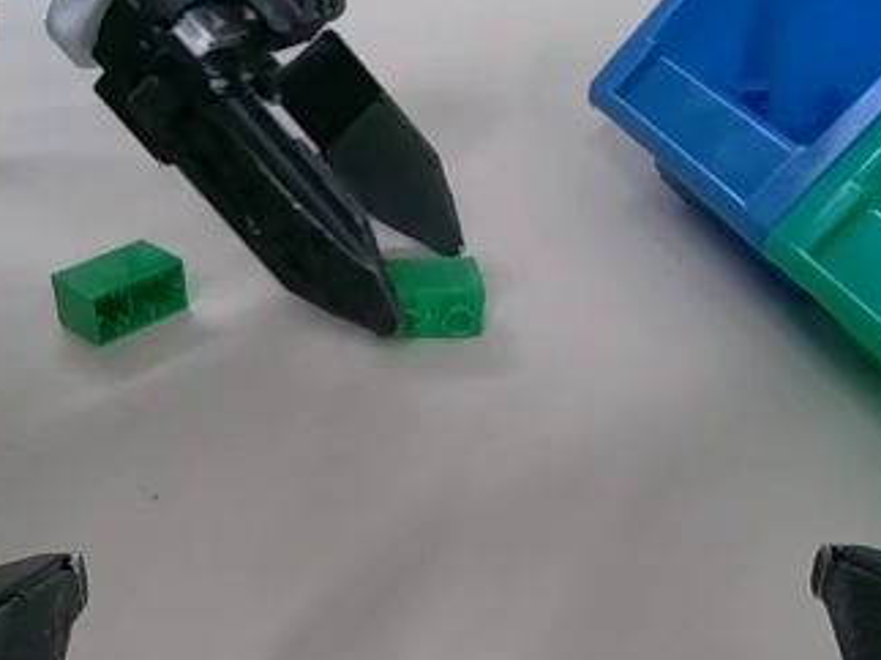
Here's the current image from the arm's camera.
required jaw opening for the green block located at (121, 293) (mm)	22
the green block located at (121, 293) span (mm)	34
